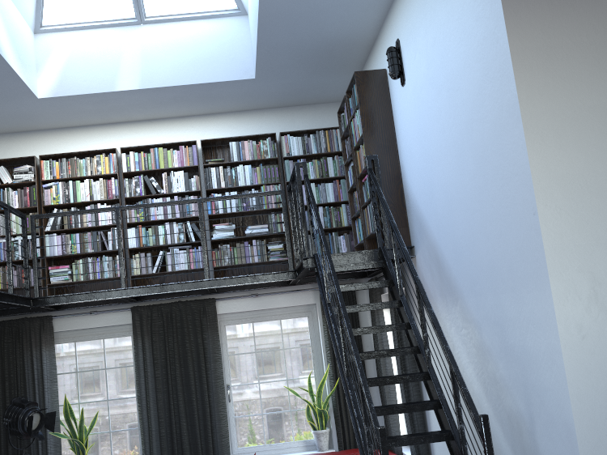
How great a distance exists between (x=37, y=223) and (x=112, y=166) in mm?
1027

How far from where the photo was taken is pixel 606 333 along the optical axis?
3598 millimetres

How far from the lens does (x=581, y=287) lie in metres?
3.62

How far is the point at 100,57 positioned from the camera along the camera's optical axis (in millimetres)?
7272

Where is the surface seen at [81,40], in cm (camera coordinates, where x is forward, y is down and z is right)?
(728, -193, -230)

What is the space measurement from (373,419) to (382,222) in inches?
89.1

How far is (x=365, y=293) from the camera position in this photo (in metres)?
8.18

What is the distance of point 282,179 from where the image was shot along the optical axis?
8.31 meters

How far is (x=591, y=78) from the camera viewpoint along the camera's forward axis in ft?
12.5

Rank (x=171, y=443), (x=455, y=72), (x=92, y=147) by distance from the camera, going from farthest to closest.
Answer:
(x=92, y=147) → (x=171, y=443) → (x=455, y=72)

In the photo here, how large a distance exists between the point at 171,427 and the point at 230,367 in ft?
3.03

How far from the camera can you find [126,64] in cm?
728

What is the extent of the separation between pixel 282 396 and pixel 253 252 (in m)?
1.66

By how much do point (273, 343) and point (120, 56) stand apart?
11.7 ft

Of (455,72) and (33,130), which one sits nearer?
(455,72)

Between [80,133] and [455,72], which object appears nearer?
[455,72]

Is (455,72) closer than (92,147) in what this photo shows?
Yes

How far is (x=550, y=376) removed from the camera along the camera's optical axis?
147 inches

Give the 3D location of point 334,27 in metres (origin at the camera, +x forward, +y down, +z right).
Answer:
(6.38, -1.78, 0.28)

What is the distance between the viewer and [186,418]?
772cm

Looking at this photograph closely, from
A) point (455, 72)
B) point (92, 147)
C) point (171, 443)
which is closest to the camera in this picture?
point (455, 72)

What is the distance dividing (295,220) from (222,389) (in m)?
2.09

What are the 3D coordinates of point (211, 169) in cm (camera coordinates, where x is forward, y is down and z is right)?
(799, -65, -103)
